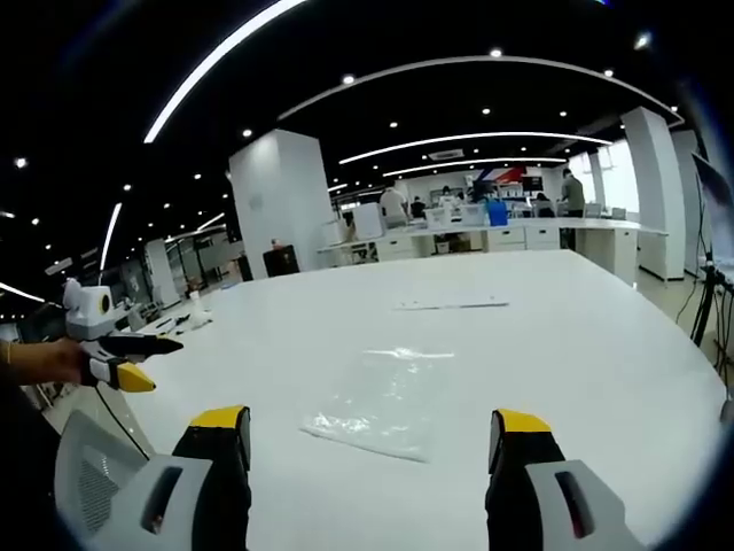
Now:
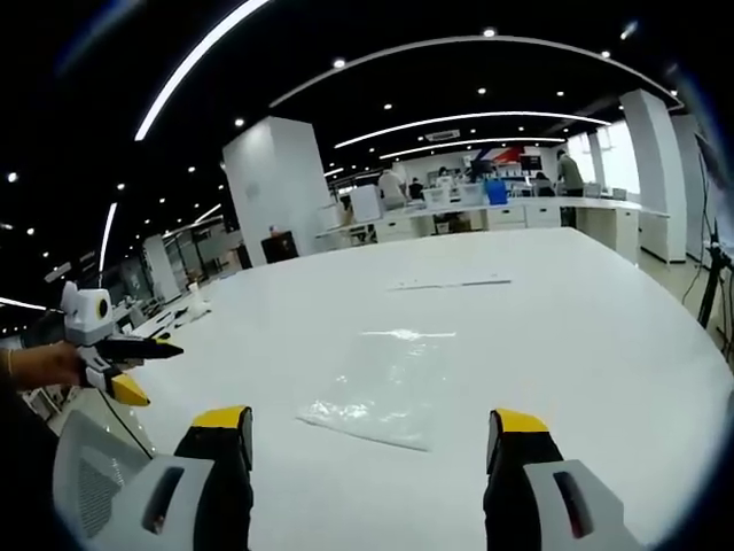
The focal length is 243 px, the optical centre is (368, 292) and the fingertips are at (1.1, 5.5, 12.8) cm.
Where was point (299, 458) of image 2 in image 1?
[302, 467]
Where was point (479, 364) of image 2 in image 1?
[476, 382]
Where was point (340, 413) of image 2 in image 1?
[342, 426]
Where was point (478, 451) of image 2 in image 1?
[479, 460]
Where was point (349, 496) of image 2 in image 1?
[350, 503]
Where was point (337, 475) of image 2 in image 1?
[339, 484]
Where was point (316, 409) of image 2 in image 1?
[319, 422]
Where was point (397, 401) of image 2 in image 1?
[397, 415]
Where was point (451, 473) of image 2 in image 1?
[449, 483]
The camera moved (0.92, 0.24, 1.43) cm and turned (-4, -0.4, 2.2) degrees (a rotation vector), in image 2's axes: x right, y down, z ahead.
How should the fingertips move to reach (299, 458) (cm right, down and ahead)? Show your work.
Match in image 1: (302, 467)
Lens distortion: large, but it mostly cancels out here
Corrected for the turn = (302, 467) rotated by (4, 0.4, -2.2) degrees = (313, 444)
Disparity in x = 313 - 299 = 14 px
Pixels from centre = 313 - 368 = -55 px
Depth = (focal length × move right - pixels from centre × move ahead) / disparity = (243 × 0.92 - (-55) × 1.43) / 14 = (223.56 - (-78.65)) / 14 = 302.21 / 14 = 21.6 cm
Right of the camera ≈ -7.6 cm
Down from the camera ≈ 18.5 cm
From the fingertips = (right, down, depth) - fingertips = (-7.6, 18.5, 21.6) - (1.1, 5.5, 12.8) = (-8.7, 13.0, 8.8) cm
Between the fingers? no
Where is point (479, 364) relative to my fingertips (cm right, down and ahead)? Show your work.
Match in image 1: (476, 382)
Lens distortion: too large to triangulate
Depth ≈ 28.9 cm
Right of the camera ≈ 14.9 cm
Down from the camera ≈ 9.6 cm
From the fingertips = (right, down, depth) - fingertips = (14.9, 9.6, 28.9) - (1.1, 5.5, 12.8) = (13.8, 4.1, 16.1) cm
Between the fingers? no
